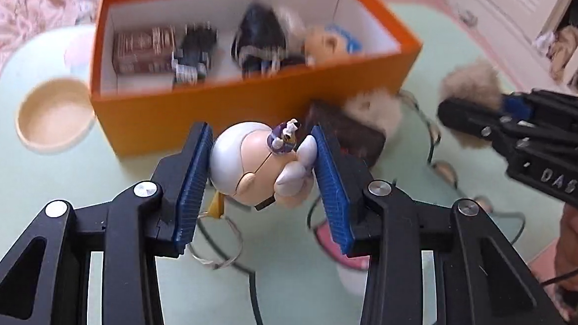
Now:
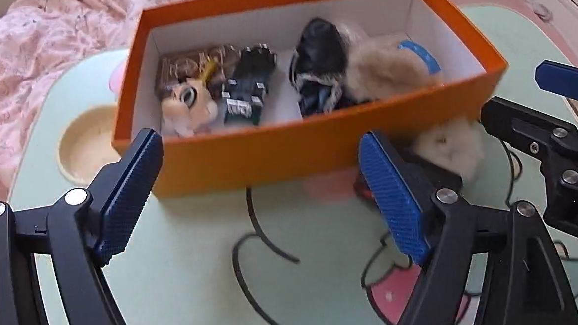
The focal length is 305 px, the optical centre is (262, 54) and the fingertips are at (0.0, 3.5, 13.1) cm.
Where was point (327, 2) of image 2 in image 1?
out of view
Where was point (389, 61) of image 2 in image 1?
[317, 40]
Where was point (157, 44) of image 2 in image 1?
[114, 21]
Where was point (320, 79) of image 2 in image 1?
[262, 51]
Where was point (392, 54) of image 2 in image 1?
[320, 34]
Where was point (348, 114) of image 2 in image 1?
[284, 76]
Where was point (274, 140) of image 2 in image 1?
[220, 98]
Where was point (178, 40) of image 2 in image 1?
[133, 17]
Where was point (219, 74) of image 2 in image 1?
[170, 47]
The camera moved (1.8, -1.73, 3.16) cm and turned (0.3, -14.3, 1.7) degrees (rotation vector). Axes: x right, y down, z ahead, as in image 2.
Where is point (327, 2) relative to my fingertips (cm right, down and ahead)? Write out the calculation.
Same point in image 1: out of view, so can't triangulate
Depth by eye: about 24.7 cm
Right of the camera: about 5.4 cm
Down from the camera: about -4.3 cm
From the fingertips = (right, down, depth) - fingertips = (5.4, -4.3, 24.7) - (0.0, 3.5, 13.1) = (5.4, -7.8, 11.6) cm
Would the fingertips close on that exact spot? no
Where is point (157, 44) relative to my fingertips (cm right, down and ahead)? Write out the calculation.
Same point in image 1: (114, 21)
Lens distortion: too large to triangulate
Depth by eye: about 24.2 cm
Right of the camera: about -8.7 cm
Down from the camera: about -0.8 cm
From the fingertips = (right, down, depth) - fingertips = (-8.7, -0.8, 24.2) - (0.0, 3.5, 13.1) = (-8.7, -4.3, 11.1) cm
Would the fingertips close on that exact spot? no
